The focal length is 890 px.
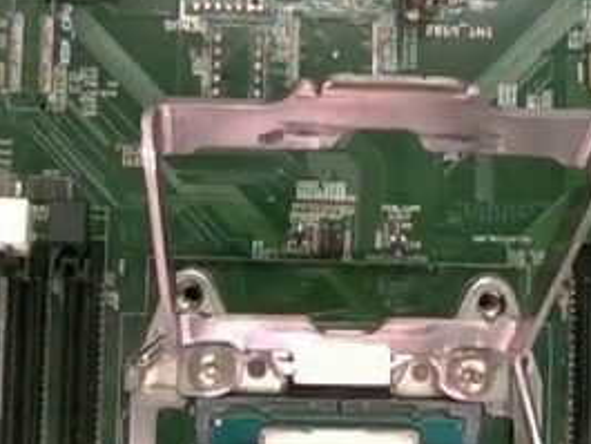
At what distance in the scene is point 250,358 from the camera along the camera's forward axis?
158 millimetres

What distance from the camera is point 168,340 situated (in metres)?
0.158

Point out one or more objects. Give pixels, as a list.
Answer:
- lid [384, 101]

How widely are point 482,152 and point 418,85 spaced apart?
0.058 feet

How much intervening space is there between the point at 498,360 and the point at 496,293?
0.046 feet

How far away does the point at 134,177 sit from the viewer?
0.165 metres

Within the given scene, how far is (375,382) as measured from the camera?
15.7cm

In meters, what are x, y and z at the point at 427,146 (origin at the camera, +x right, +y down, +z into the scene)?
(0.025, -0.014, 0.167)

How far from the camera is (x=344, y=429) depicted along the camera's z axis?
0.159 meters

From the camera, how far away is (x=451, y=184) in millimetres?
168

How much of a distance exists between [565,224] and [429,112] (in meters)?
0.033

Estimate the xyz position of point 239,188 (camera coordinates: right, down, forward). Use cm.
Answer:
(-1.0, -0.6, 16.6)

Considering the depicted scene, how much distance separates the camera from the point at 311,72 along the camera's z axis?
167 mm

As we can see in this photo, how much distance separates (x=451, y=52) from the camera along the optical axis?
16.8 centimetres

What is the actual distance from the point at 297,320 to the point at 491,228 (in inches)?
1.62
